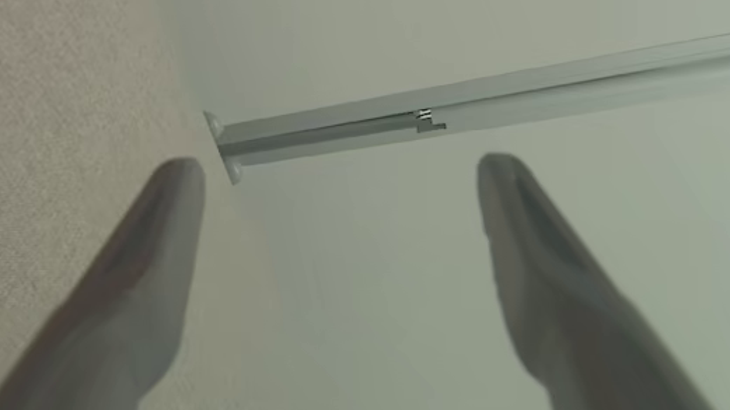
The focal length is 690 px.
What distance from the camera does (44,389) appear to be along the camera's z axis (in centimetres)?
7.0

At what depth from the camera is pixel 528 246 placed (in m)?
0.085

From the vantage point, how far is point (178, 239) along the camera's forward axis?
0.091 metres

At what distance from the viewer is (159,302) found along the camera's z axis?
0.084 metres

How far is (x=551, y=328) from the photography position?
80 millimetres
